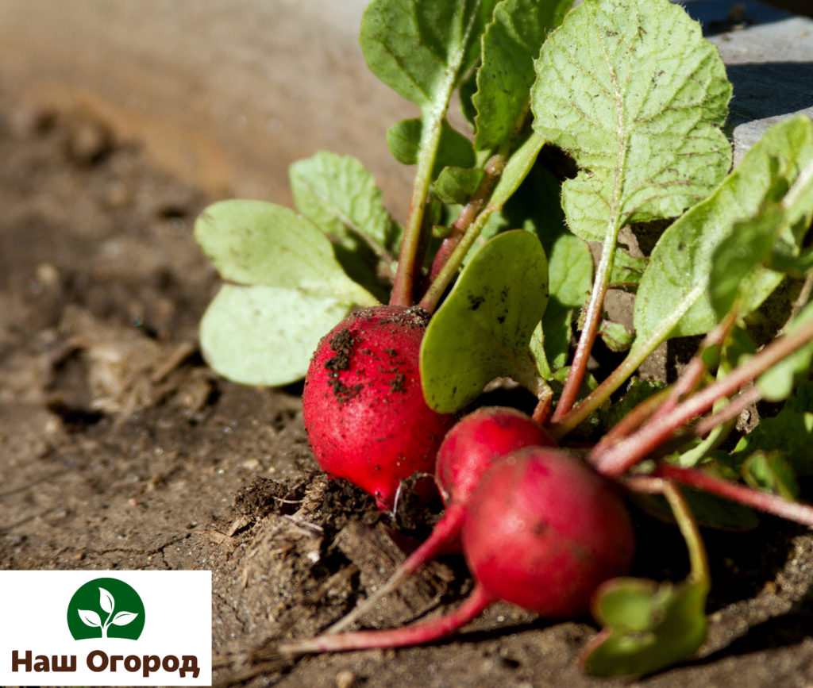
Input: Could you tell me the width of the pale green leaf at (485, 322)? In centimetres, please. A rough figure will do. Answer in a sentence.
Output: The span of the pale green leaf at (485, 322) from edge to edge is 2 centimeters.
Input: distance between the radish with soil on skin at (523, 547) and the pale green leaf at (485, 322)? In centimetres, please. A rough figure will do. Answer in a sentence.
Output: distance from the radish with soil on skin at (523, 547) to the pale green leaf at (485, 322) is roughly 4 centimeters
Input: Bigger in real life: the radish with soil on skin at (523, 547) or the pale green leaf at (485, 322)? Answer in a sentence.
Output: By real-world size, the winner out of the radish with soil on skin at (523, 547) and the pale green leaf at (485, 322) is the radish with soil on skin.
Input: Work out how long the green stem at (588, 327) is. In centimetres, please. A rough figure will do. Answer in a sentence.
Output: At full length, the green stem at (588, 327) measures close to 4 centimeters.
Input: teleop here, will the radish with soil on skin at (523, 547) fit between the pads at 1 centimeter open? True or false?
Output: false
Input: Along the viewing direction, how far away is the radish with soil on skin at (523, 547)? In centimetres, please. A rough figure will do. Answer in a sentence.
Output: Along the camera's viewing axis, the radish with soil on skin at (523, 547) is 18 centimeters out.
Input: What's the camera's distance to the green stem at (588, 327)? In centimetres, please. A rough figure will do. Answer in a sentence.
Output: The green stem at (588, 327) lies at roughly 21 centimeters from the camera.
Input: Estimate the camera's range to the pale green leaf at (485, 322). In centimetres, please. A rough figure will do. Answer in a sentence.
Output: The distance from the camera to the pale green leaf at (485, 322) is 20 centimeters.
